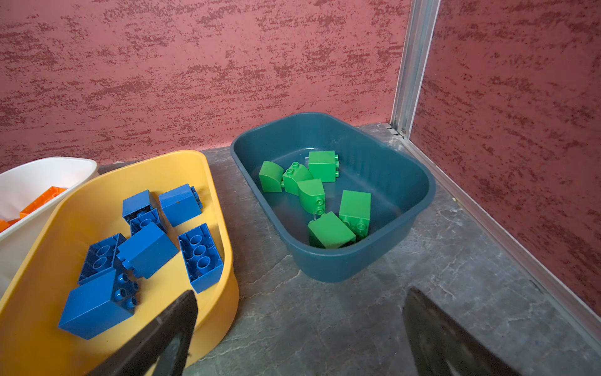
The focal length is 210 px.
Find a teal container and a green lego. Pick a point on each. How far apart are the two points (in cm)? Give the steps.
Teal container: pixel (376, 170), depth ≈ 27.7 cm
Green lego: pixel (355, 202), depth ≈ 23.4 cm
Offset in the image plane ≈ 5.4 cm
Depth offset = 27.7 − 23.4 = 4.3 cm
Straight-line distance = √(offset in the image plane² + depth offset²) = √(5.4² + 4.3²) = 6.9 cm
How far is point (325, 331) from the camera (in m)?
0.177
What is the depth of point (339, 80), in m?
0.421
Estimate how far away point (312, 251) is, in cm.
15.9
